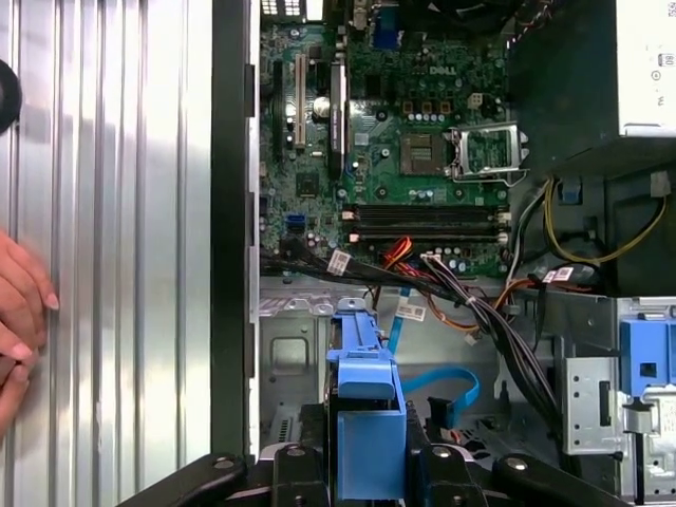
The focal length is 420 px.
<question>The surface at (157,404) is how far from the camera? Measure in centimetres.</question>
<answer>About 40.0cm.</answer>
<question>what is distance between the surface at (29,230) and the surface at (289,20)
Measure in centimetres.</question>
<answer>About 32.0cm.</answer>
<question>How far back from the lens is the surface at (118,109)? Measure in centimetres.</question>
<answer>About 40.6cm.</answer>
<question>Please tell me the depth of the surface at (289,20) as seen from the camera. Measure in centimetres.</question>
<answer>About 39.5cm.</answer>
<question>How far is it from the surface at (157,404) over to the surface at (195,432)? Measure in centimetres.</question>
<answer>About 4.6cm.</answer>
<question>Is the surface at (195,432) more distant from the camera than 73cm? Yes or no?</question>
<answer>No.</answer>
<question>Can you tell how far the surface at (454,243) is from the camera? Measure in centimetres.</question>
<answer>About 40.1cm.</answer>
